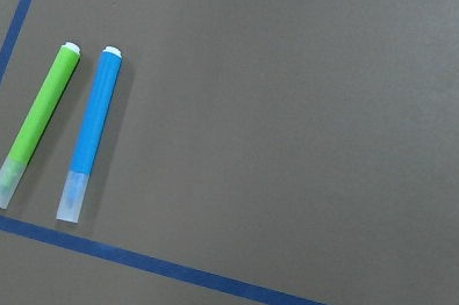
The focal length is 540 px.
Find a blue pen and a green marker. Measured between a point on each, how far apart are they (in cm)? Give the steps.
Blue pen: at (85, 151), depth: about 35.9 cm
Green marker: at (55, 84), depth: about 36.3 cm
Gap across the image: about 5.1 cm
Depth gap = 36.3 - 35.9 = 0.4 cm
Total distance = sqrt(gap across the image^2 + depth gap^2) = sqrt(5.1^2 + 0.4^2) = 5.1 cm
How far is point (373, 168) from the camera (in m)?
0.344
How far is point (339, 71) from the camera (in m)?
0.359
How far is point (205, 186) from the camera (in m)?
0.352
